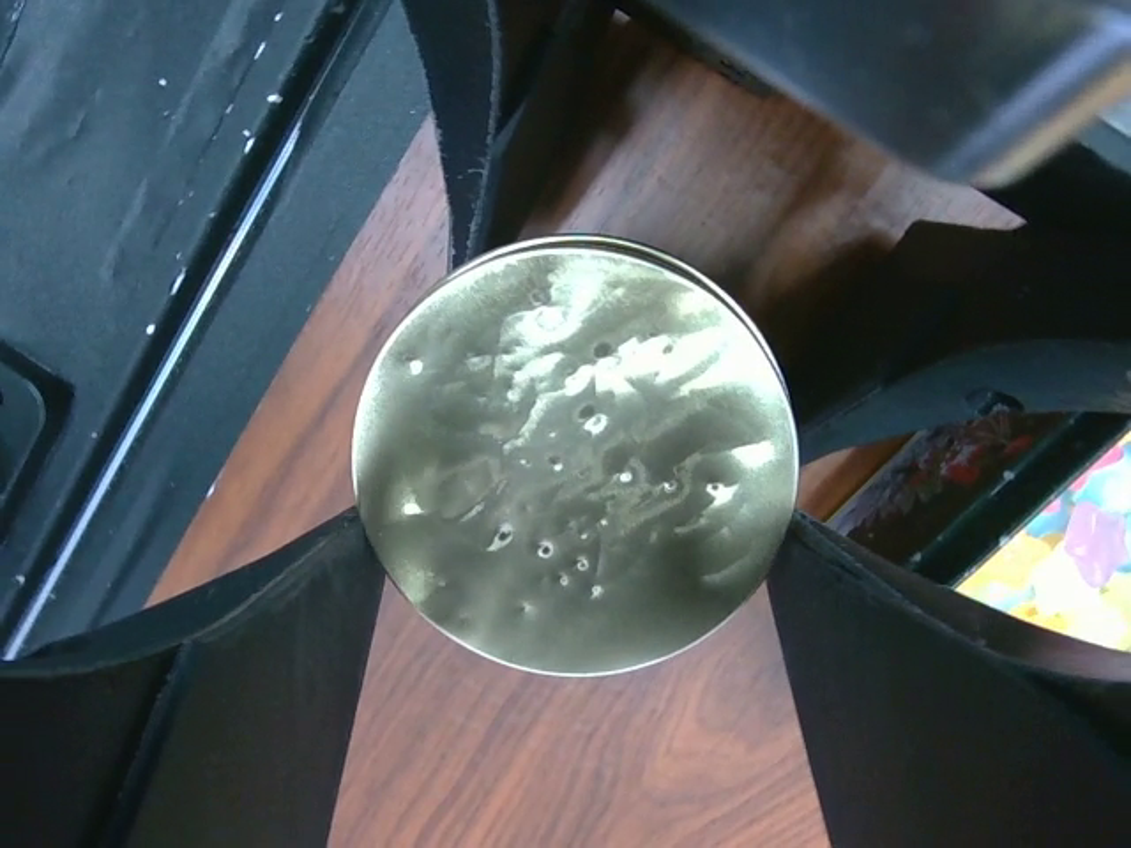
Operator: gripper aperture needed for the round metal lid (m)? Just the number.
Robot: 0.080
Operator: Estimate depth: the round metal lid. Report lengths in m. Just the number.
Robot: 0.125
